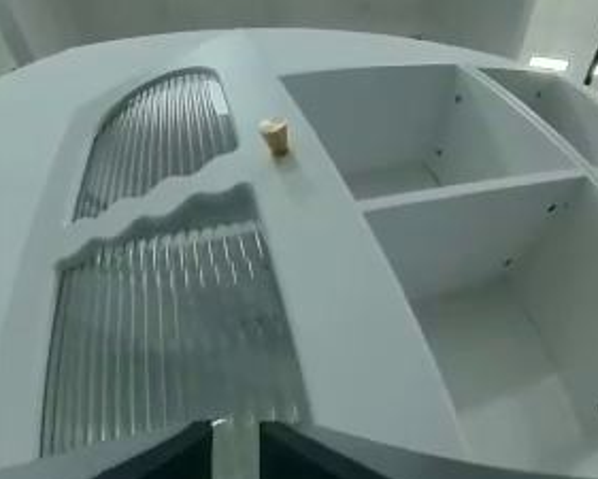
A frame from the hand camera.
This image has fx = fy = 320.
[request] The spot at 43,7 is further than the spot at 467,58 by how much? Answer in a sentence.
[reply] The spot at 43,7 is farther from the camera than the spot at 467,58 by 98.9 centimeters.
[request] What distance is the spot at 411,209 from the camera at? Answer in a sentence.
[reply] Relative to the camera, the spot at 411,209 sits at a depth of 32.9 centimeters.
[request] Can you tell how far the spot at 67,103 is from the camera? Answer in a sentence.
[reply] From the lens, the spot at 67,103 is about 103.3 centimeters away.
